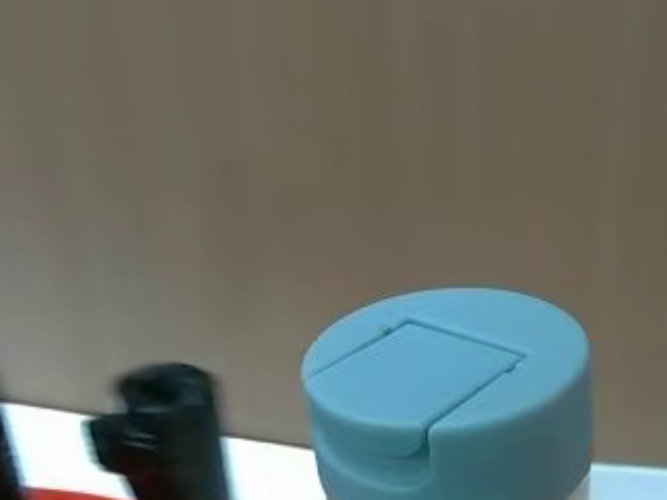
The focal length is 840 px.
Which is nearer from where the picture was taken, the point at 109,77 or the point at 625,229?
the point at 625,229

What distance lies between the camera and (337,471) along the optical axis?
0.121 m

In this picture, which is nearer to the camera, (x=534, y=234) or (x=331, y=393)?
(x=331, y=393)

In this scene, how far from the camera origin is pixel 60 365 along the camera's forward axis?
0.640 metres

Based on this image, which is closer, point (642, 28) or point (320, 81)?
point (642, 28)

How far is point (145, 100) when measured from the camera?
0.527 meters

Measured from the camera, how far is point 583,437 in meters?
0.120

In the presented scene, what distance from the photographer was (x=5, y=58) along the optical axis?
1.819 ft

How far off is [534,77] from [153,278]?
287 mm

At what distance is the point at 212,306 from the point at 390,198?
0.153 meters

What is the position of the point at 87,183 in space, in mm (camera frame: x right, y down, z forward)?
(-155, -42, 566)

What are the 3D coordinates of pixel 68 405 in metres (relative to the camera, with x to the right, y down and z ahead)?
(-0.197, 0.118, 0.652)

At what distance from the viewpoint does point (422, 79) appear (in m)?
0.455

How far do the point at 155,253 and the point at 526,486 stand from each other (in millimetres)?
477

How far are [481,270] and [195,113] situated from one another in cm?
19.3

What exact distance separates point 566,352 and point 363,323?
3.5cm

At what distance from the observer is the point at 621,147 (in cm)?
42.6

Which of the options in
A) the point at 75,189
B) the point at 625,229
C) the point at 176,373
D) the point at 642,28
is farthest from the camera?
the point at 75,189

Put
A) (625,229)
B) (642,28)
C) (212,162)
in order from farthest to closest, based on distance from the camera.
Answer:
(212,162) > (625,229) > (642,28)

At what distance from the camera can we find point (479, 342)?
0.130 meters

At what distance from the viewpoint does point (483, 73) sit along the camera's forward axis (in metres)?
0.441

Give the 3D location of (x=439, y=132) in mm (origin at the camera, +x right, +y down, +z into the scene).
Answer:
(59, -65, 463)
